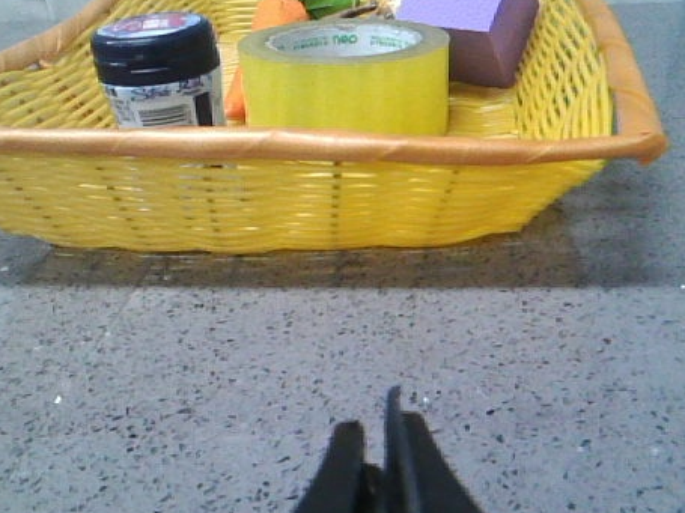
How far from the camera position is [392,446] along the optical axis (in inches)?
4.00

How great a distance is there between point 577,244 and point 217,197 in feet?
0.480

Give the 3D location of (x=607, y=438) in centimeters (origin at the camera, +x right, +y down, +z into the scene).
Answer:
(7.5, 5.1, 20.7)

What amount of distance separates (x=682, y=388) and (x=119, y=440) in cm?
16.9

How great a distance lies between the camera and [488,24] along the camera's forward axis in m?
0.405

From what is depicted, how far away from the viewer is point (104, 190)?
10.68 inches

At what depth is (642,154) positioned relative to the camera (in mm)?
241

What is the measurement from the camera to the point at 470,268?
29.2 cm

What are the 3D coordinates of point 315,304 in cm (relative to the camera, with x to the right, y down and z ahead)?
(-1.0, 1.8, 27.6)

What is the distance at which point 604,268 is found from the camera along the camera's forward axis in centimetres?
28.5

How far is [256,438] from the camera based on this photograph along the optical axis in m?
0.216

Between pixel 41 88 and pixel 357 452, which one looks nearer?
pixel 357 452

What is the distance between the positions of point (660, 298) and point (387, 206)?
104 mm

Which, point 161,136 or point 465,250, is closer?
point 161,136

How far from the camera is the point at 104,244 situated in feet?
0.996

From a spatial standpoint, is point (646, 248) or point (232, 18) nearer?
point (646, 248)

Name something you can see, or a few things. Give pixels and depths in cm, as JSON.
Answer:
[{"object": "yellow basket", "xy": [282, 176], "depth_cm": 25.7}, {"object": "purple block", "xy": [476, 5], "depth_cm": 41.2}, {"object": "jar", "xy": [158, 71], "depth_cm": 28.6}, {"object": "tape", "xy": [342, 77], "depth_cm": 33.8}, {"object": "toy carrot", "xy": [285, 5], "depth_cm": 50.3}]

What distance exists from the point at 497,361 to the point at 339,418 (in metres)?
0.057
